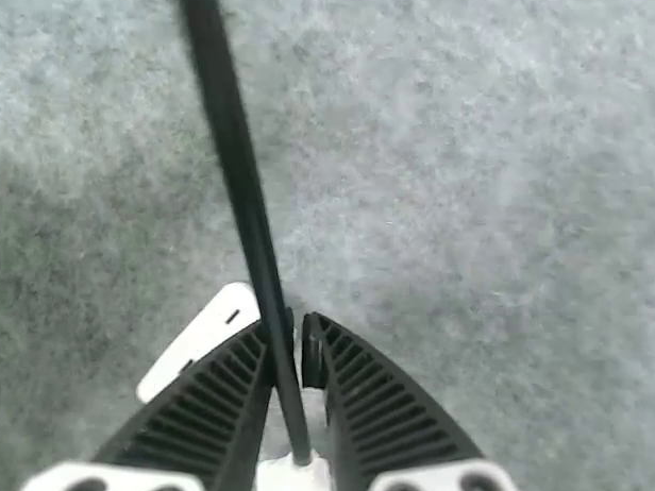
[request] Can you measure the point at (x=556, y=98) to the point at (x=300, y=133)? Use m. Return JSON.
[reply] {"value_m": 0.107}
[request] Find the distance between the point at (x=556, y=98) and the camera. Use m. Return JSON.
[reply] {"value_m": 0.197}
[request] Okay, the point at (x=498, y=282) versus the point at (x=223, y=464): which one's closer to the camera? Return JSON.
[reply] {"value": "point at (x=223, y=464)"}
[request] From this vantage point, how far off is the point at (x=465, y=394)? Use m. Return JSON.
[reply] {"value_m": 0.183}
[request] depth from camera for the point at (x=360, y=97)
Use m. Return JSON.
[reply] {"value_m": 0.189}
